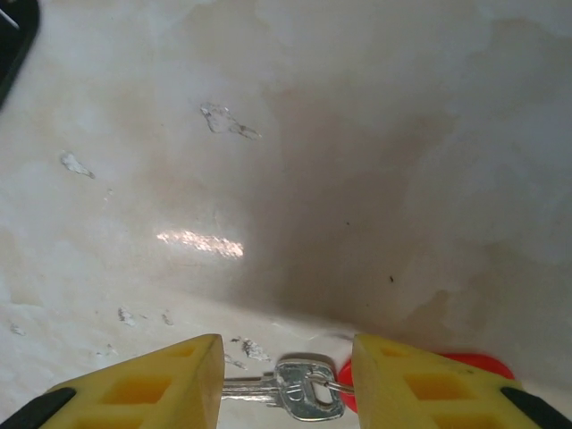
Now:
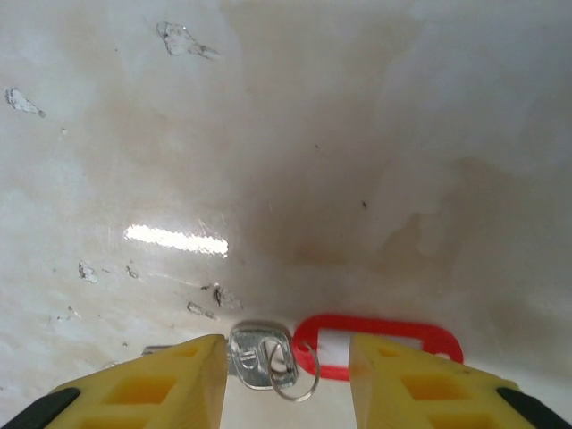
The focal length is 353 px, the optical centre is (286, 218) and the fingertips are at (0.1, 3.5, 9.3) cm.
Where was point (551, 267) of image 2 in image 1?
out of view
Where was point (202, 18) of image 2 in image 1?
[243, 102]
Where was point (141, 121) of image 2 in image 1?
[182, 187]
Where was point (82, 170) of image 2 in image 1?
[125, 226]
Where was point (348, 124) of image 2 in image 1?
[378, 206]
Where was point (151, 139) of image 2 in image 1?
[190, 204]
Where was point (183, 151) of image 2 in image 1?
[220, 217]
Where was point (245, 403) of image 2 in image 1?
out of view
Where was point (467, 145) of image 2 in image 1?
[495, 233]
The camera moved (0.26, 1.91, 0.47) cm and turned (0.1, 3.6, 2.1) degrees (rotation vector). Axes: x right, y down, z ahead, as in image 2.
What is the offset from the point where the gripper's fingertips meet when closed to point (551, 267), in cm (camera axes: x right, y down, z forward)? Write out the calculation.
Same point in image 1: out of view, so can't triangulate
Depth by eye: about 8.8 cm
Right of the camera: about 6.8 cm
Down from the camera: about 1.3 cm
Offset = (right, down, depth) - fingertips = (6.8, 1.3, 8.8) - (0.1, 3.5, 9.3) = (6.7, -2.2, -0.5) cm
Between the fingers? no
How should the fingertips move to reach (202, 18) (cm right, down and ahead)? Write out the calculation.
Same point in image 1: (243, 102)
Lens distortion: small
Corrected for the turn = (243, 102) rotated by (-0.1, -3.6, -2.1) degrees = (216, 104)
Parallax in y = 104 - 18 = 86 px
Pixels from centre = 104 - 218 = -114 px
Depth = (focal length * move down - pixels from centre * move ahead) / parallax = (353 * 1.91 - (-114) * 0.47) / 86 = (674.23 - (-53.58)) / 86 = 727.81 / 86 = 8.5 cm
Right of the camera = (x - centre x) * depth / focal length = (202 - 286) * 8.5 / 353 = -2.0 cm
Down from the camera = (y - centre y) * depth / focal length = (18 - 218) * 8.5 / 353 = -4.8 cm
Offset = (right, down, depth) - fingertips = (-2.0, -4.8, 8.5) - (0.1, 3.5, 9.3) = (-2.1, -8.3, -0.8) cm
Between the fingers? no
